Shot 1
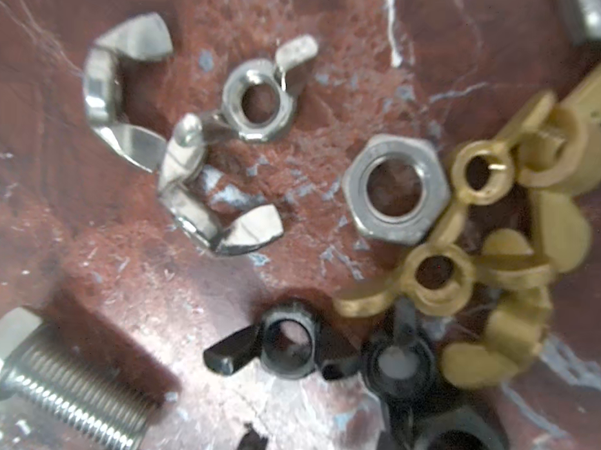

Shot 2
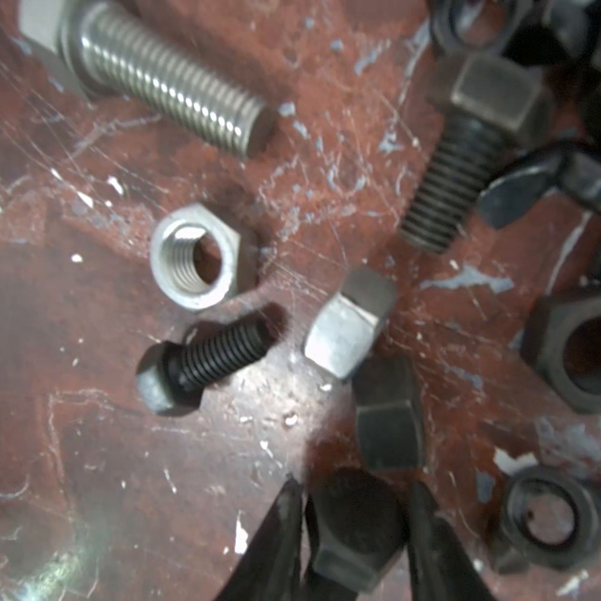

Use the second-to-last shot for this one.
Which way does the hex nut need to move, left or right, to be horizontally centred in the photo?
Left.
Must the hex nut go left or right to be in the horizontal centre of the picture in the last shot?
Right.
